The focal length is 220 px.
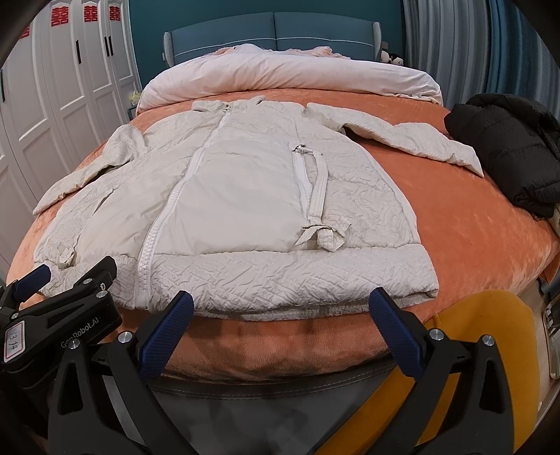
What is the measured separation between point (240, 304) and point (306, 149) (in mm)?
246

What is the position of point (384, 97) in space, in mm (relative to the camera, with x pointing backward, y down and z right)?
(-738, -574, 448)

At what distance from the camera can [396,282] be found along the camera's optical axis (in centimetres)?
13.8

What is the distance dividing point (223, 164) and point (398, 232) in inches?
8.86

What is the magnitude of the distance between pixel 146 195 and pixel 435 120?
0.864 m

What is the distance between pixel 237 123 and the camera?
0.446m

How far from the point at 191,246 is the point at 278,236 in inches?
2.83

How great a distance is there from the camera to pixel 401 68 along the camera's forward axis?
0.755 m

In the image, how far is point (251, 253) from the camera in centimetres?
15.7

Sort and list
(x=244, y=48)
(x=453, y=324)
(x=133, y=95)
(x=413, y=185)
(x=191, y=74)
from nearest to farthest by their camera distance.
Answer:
(x=453, y=324), (x=413, y=185), (x=191, y=74), (x=244, y=48), (x=133, y=95)

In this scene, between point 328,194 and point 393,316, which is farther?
point 328,194

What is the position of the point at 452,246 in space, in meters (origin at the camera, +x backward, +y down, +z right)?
(-0.186, 0.021, 0.192)

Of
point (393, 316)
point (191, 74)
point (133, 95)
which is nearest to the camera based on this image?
point (393, 316)

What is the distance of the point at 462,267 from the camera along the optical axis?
166 millimetres

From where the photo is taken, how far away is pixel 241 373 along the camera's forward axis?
0.123 meters

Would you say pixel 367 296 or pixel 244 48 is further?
pixel 244 48

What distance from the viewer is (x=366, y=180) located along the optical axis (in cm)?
23.7

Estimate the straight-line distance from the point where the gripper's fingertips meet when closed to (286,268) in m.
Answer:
0.019

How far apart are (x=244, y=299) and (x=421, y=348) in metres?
0.108

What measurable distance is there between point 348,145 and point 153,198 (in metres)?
0.298

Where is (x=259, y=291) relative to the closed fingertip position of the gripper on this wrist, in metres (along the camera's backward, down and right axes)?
(-0.006, 0.004, -0.016)

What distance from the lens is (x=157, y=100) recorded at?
2.677 feet

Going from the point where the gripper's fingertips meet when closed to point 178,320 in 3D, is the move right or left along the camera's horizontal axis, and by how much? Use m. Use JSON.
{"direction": "left", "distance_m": 0.049}

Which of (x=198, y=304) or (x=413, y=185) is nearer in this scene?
(x=198, y=304)

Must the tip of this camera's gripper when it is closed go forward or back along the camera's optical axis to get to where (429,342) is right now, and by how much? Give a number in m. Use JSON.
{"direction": "back", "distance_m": 0.073}

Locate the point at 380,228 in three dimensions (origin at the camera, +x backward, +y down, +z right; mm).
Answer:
(-179, -1, 88)

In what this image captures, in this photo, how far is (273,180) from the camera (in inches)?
9.18
